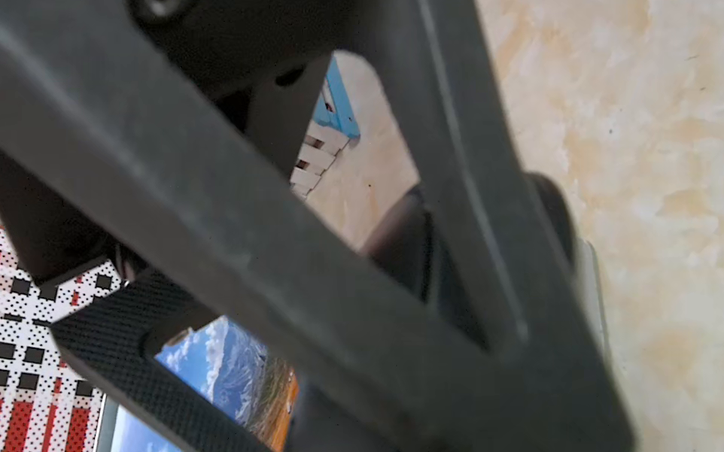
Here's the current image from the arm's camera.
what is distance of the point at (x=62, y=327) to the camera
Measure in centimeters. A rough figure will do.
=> Approximately 10 cm.
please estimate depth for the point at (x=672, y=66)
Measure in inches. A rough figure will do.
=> Approximately 12 in.
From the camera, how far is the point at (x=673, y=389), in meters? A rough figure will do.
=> Looks like 0.27 m.
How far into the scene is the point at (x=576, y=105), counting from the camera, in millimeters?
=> I'd say 347 mm.
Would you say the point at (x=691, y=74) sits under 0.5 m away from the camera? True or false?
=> true
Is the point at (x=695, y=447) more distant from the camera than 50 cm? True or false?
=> false
